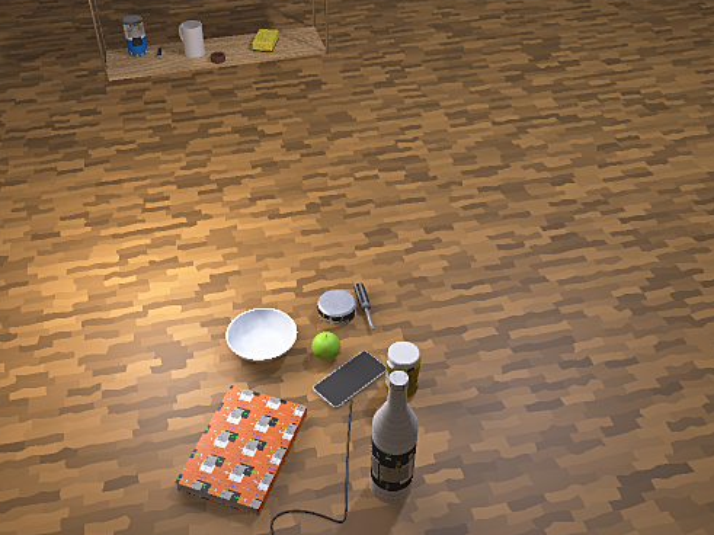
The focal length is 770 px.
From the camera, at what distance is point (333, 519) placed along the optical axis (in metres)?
1.347

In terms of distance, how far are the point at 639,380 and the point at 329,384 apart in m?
0.632

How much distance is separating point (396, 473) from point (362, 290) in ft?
1.758

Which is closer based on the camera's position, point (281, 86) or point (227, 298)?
point (227, 298)

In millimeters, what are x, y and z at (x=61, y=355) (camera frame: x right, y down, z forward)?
(-630, 188, 1625)

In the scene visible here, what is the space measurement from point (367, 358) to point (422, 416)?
7.02 inches

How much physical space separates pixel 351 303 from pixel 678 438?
703 mm

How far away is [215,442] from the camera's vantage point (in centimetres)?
143.9

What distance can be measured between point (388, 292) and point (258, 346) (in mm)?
334

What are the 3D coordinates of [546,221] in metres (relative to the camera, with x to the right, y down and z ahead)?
(0.478, -0.116, 1.984)

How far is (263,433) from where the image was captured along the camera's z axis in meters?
1.455

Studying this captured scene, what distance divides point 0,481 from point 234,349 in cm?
50.6

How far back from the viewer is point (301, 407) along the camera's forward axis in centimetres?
150.3

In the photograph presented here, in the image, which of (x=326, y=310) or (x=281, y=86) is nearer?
(x=326, y=310)

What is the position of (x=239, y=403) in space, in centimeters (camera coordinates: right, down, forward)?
(-23.1, 26.7, 150.8)

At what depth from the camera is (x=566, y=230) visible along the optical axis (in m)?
1.959

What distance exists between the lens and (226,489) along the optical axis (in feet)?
4.479

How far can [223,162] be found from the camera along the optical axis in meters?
2.170

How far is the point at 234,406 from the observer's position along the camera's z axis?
1.503m

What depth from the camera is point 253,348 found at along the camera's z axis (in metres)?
1.644
